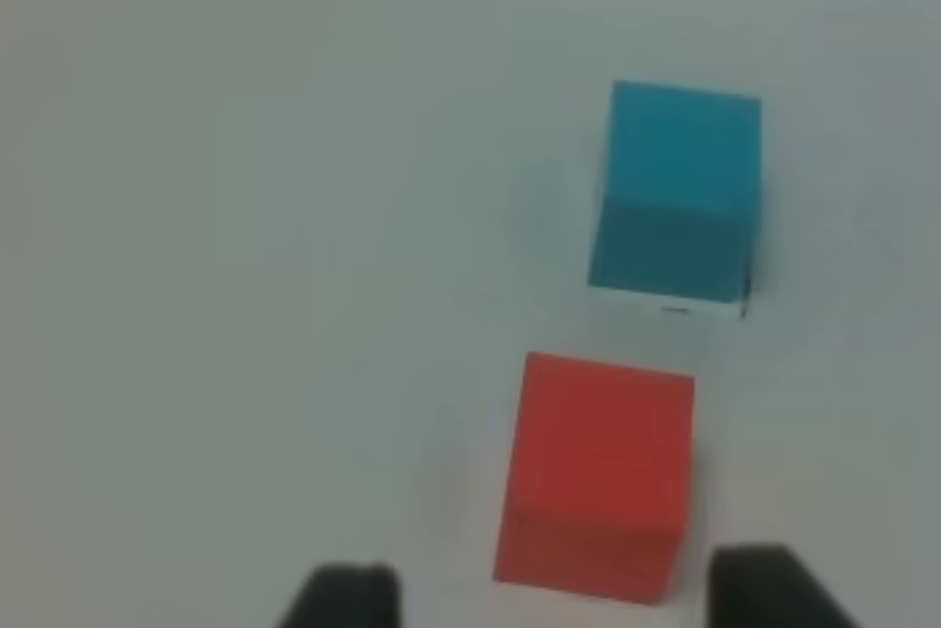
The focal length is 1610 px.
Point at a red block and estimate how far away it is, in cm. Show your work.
Pixel: (596, 503)
Edges: (583, 591), (617, 366)
Span in the image = sqrt((617 - 583)**2 + (591 - 366)**2) = 228 px
Actual span ~ 5.1 cm
Depth = focal length * actual span / span in the image = 1610 * 5.1 / 228 = 36.0 cm
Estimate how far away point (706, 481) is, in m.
0.388
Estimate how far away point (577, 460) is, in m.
0.347
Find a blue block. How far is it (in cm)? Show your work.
Pixel: (679, 216)
Edges: (669, 295), (694, 93)
Span in the image = sqrt((694 - 669)**2 + (295 - 93)**2) = 204 px
Actual span ~ 5.3 cm
Depth = focal length * actual span / span in the image = 1610 * 5.3 / 204 = 41.8 cm
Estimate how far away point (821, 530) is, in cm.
38.2
